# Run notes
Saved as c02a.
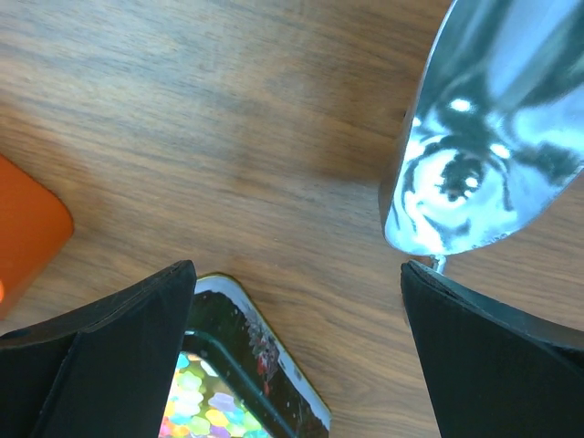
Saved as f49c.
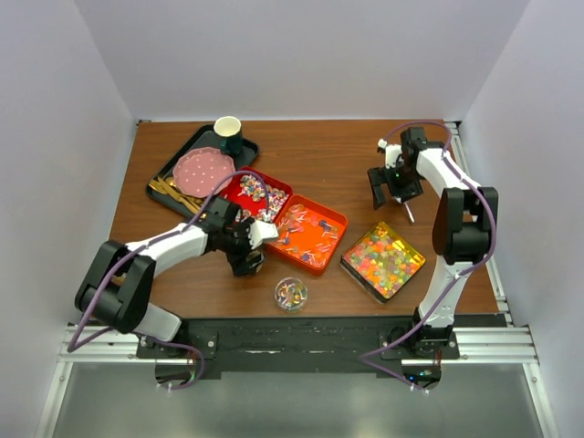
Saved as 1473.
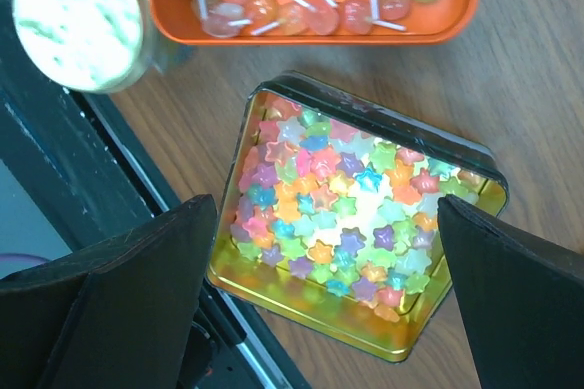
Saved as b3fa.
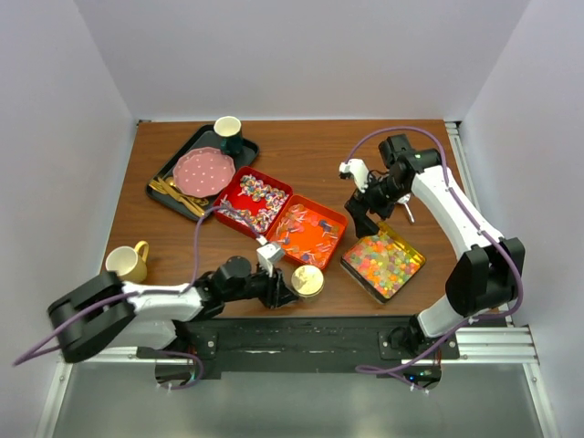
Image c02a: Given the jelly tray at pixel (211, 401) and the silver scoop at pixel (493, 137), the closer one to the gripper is the silver scoop.
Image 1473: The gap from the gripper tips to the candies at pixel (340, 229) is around eighteen centimetres.
